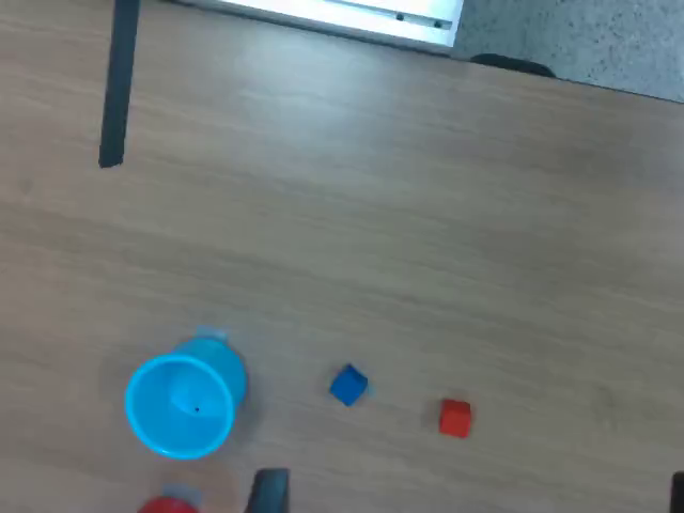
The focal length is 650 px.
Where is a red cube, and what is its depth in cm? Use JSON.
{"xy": [456, 418], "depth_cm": 60.2}
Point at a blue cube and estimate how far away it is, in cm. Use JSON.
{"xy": [347, 385], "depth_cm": 61.0}
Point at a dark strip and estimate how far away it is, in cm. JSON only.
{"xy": [118, 86], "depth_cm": 60.5}
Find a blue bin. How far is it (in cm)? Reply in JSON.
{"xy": [184, 398], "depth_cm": 65.3}
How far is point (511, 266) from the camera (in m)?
0.593
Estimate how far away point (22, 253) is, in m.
0.652
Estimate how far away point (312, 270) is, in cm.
61.8
